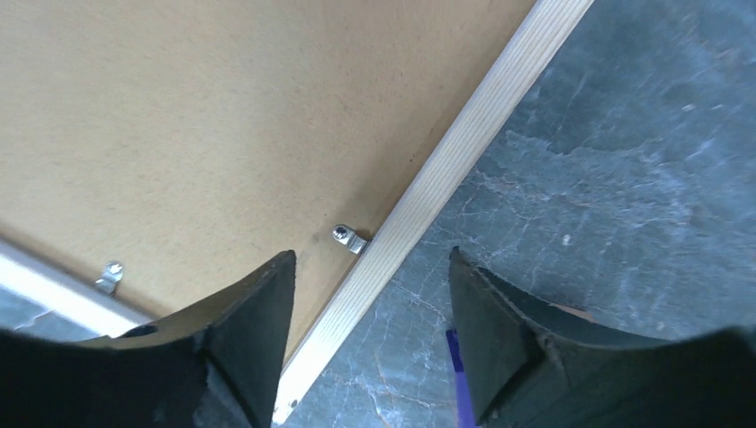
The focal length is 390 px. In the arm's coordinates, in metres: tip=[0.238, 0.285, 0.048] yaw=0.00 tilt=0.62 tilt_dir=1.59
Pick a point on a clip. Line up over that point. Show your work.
Clip: at (348, 237)
Spot straight below the gripper: (373, 234)
Gap right in the image ≈ -0.012 m
Gap up in the image ≈ -0.001 m
Image right, in the arm's axes = (cos(yaw), sin(yaw)) = (cos(0.00), sin(0.00)) = (1.000, 0.000)
Image up, in the arm's axes = (-sin(yaw), cos(yaw)) = (0.000, 1.000)
Move = gap right × image right + gap up × image up = -0.012 × (1.000, 0.000) + (-0.001) × (0.000, 1.000) = (-0.012, -0.001) m
Goal = tip + move = (0.238, 0.285) + (-0.012, -0.001) = (0.226, 0.284) m
Distance to move = √((-0.012)² + (-0.001)²) = 0.012 m
Lined up before the move (within 0.02 m)? 0.012 < 0.02, so yes
